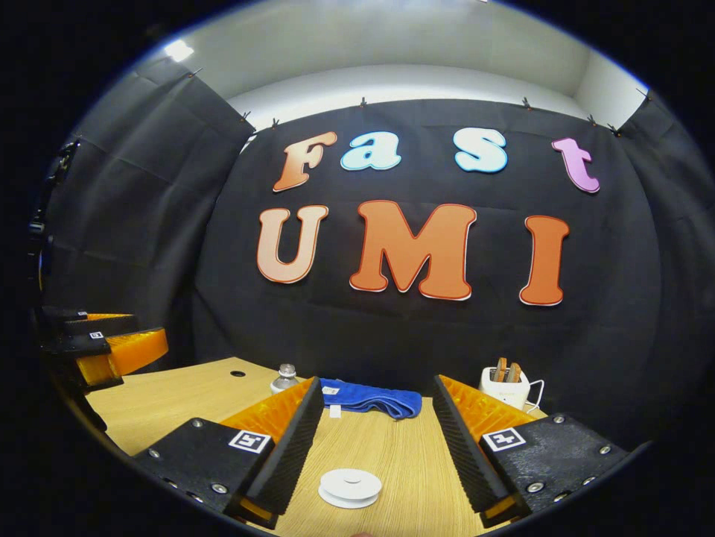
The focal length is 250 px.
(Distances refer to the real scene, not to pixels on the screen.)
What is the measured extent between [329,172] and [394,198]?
334 millimetres

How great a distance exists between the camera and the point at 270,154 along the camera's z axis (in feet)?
3.645

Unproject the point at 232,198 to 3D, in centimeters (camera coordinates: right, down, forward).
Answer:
(-67.6, -42.3, 109.1)

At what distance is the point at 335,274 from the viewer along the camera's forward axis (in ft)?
2.606

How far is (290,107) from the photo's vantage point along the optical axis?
4.314ft

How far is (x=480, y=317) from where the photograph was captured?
618 mm

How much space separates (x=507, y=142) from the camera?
0.679 meters

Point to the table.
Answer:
[164, 402]

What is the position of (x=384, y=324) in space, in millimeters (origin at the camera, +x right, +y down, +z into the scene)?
(84, 197, 719)

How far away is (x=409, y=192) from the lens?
2.538 feet

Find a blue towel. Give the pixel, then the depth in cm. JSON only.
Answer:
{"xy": [369, 399], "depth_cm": 58.5}

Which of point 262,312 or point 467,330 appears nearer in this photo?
point 467,330

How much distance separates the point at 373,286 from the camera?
0.747 meters

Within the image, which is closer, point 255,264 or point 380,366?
point 380,366

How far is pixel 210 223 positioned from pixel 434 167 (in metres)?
1.128

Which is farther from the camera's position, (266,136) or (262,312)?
(266,136)

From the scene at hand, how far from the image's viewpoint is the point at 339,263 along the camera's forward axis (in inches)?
31.39

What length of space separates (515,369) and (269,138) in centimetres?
169.3

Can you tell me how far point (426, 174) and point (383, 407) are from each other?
2.879 feet

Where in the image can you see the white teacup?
(350, 488)
